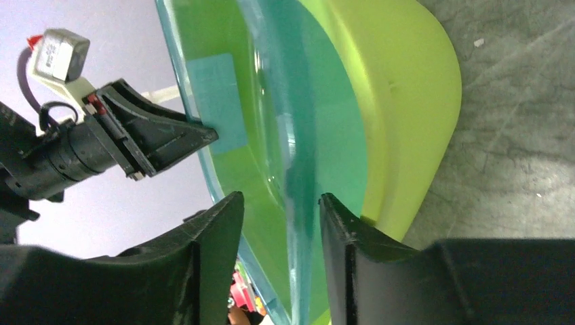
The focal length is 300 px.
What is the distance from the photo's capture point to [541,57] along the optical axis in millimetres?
112

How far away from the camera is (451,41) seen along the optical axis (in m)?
0.14

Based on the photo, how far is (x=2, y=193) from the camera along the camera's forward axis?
287mm

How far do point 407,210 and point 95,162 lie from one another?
1.007 ft

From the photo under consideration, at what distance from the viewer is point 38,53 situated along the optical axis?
0.867 feet

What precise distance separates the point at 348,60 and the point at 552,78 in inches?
3.24

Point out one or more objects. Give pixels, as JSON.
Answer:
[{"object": "yellow tub wall", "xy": [401, 101]}]

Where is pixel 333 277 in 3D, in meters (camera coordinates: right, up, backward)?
(0.014, -0.041, -0.103)

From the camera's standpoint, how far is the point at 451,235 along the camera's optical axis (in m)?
0.18

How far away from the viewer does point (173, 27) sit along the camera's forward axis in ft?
0.86

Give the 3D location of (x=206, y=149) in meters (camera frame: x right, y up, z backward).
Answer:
(-0.103, 0.013, -0.351)

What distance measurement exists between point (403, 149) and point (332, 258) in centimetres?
5.2

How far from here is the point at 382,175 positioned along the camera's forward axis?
0.11 m

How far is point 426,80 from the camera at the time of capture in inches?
4.80

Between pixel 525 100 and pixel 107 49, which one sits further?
pixel 107 49

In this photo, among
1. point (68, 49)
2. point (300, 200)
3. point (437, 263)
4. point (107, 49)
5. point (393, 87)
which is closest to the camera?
point (437, 263)

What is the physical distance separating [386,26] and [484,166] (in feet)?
0.30

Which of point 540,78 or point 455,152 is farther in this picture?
point 455,152
